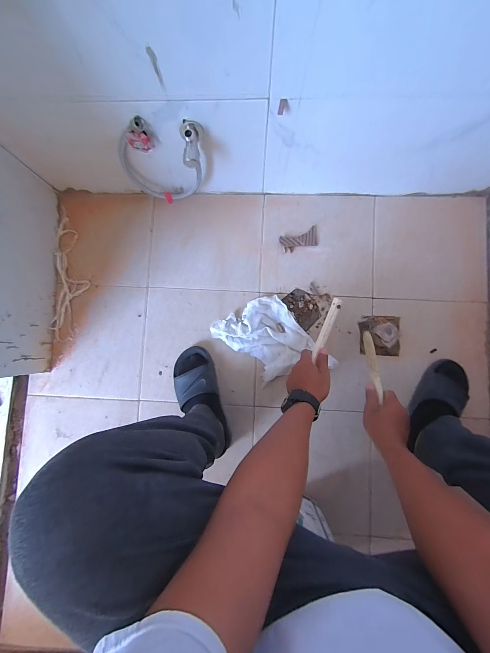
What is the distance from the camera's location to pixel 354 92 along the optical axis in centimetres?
45.6

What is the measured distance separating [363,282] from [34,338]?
0.846m

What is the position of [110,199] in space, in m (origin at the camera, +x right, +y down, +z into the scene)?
(-0.373, -0.353, 0.753)

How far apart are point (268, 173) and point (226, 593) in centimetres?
74.0

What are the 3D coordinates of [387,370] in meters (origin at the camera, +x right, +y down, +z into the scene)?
(0.372, 0.115, 0.711)

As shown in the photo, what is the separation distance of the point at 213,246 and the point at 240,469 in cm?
57.4

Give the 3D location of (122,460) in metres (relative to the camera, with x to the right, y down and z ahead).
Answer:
(-0.117, 0.128, 0.258)

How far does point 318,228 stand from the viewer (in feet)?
2.384

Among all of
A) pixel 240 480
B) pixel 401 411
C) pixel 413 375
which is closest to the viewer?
pixel 240 480

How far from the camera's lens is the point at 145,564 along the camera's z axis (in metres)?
0.224

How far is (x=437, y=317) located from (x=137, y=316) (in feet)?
2.599

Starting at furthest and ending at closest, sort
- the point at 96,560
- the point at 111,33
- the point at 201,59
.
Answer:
the point at 201,59, the point at 111,33, the point at 96,560

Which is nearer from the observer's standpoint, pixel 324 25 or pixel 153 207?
pixel 324 25

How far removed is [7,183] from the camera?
59.6 centimetres

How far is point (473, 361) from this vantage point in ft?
2.302

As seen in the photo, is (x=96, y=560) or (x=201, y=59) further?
(x=201, y=59)

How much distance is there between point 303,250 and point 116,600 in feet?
2.356

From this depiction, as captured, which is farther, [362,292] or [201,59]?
[362,292]

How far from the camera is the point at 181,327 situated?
0.715 metres

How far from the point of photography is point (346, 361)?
692 millimetres

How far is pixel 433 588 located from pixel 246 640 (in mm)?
254

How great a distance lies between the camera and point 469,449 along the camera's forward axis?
482 millimetres

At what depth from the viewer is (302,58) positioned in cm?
39.3
